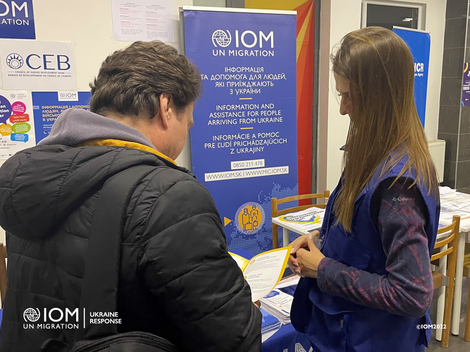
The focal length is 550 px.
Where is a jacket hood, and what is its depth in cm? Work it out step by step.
Position in the image: (90, 130)
Edge pixels: (52, 127), (153, 145)
Size in pixels = √((153 - 52)² + (145 - 127)²) = 103 px
True size ≈ 23.0 cm
Depth = focal length · true size / size in pixels = 550 · 23.0 / 103 = 122.8 cm
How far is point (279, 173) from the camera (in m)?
3.802
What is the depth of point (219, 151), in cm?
358.7
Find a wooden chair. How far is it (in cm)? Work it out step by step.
Position in the image: (451, 272)
Edge pixels: (444, 347), (453, 216)
Size in pixels = √((453 - 444)² + (347 - 216)²) = 131 px
True size ≈ 69.3 cm
Depth = focal length · true size / size in pixels = 550 · 69.3 / 131 = 291.0 cm
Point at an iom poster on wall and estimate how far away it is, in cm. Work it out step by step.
Position in the image: (245, 115)
Edge pixels: (240, 10), (252, 252)
Size in pixels = √((252 - 240)² + (252 - 10)²) = 242 px
True size ≈ 159.5 cm
Depth = focal length · true size / size in pixels = 550 · 159.5 / 242 = 362.5 cm
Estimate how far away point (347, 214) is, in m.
1.489
